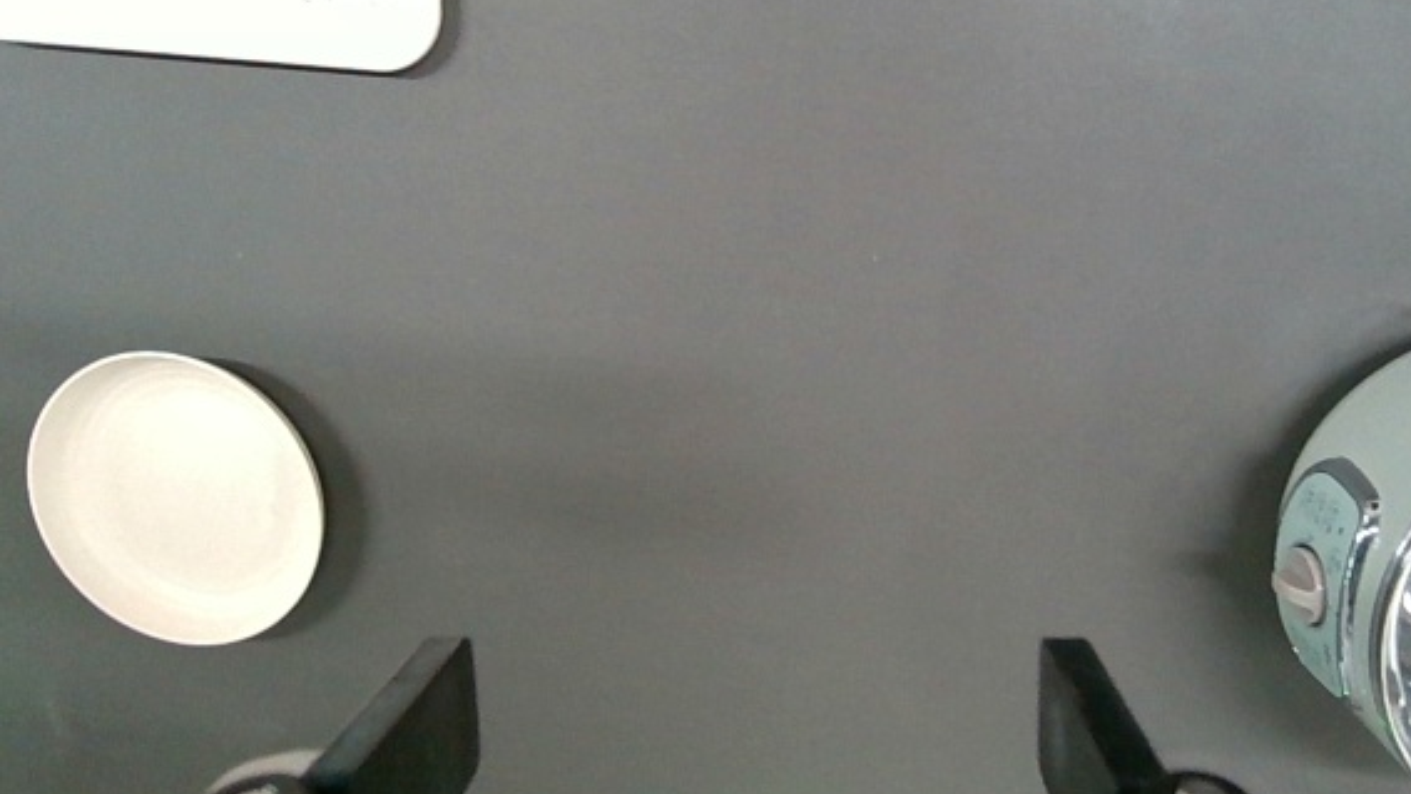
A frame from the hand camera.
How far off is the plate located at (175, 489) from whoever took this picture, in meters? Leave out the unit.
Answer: 0.630
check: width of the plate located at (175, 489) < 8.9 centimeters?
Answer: no
